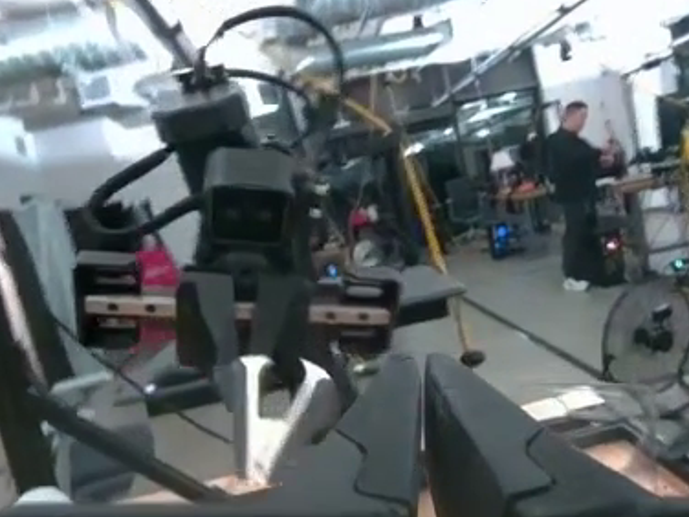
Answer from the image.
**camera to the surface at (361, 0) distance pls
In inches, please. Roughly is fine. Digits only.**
206

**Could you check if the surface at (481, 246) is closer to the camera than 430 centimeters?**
No

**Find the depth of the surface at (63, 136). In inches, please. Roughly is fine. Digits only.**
227

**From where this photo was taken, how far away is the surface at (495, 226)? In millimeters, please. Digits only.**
6051

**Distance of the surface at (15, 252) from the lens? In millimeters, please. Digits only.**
5067

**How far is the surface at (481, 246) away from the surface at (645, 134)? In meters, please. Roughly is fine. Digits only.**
1.84

